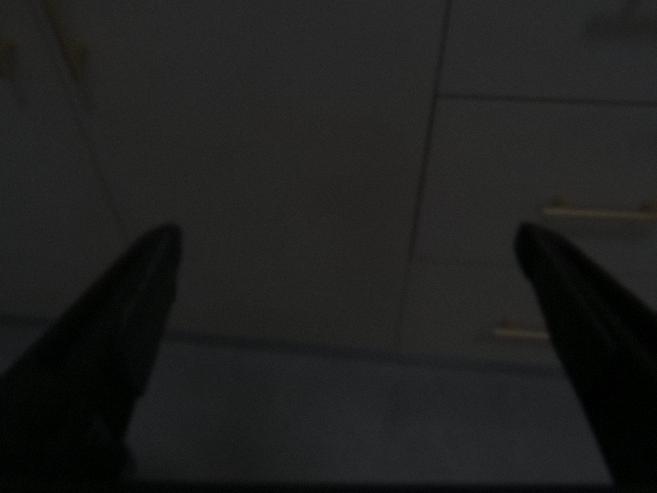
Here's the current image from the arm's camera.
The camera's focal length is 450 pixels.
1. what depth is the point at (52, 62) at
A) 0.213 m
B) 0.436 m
B) 0.436 m
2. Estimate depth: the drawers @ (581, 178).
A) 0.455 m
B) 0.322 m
A) 0.455 m
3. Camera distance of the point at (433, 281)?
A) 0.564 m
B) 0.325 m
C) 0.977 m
A) 0.564 m
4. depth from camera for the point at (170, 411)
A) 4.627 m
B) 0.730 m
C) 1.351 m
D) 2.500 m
B) 0.730 m
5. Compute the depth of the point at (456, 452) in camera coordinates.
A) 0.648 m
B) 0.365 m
A) 0.648 m
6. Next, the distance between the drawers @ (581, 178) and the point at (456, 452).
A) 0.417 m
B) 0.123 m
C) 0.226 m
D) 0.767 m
A) 0.417 m
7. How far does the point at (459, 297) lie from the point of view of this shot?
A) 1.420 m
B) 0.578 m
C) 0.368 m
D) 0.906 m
B) 0.578 m
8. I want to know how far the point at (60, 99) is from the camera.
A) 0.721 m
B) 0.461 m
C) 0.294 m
B) 0.461 m
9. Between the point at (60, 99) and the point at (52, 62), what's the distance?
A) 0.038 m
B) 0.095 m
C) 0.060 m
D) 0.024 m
A) 0.038 m
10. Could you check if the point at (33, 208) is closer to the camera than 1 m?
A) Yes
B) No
A) Yes
